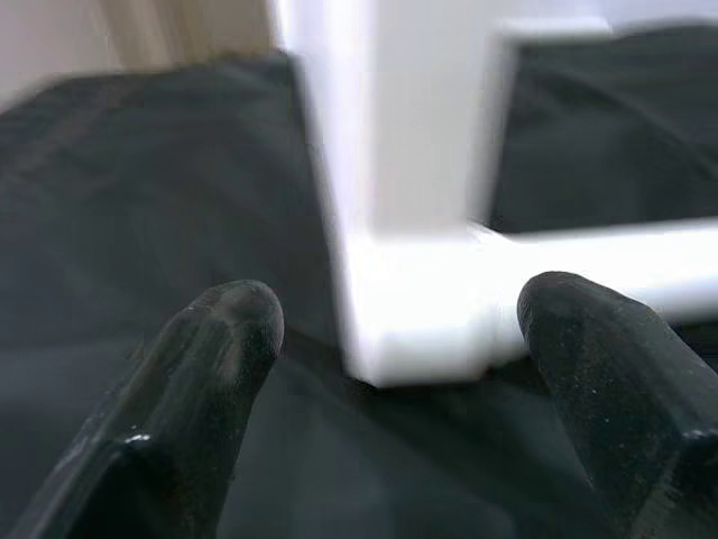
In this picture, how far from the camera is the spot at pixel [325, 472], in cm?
Measured from the camera, the spot at pixel [325, 472] is 11.5 cm away.
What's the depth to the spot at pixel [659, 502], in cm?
The spot at pixel [659, 502] lies at roughly 6.1 cm from the camera.
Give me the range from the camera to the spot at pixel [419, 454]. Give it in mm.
From the viewpoint of this photo, the spot at pixel [419, 454] is 118 mm away.
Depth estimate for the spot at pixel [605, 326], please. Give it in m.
The spot at pixel [605, 326] has a depth from the camera of 0.073 m.
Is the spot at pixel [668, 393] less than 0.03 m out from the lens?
no
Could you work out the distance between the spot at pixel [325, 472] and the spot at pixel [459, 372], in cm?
The straight-line distance between the spot at pixel [325, 472] and the spot at pixel [459, 372] is 4.5 cm.
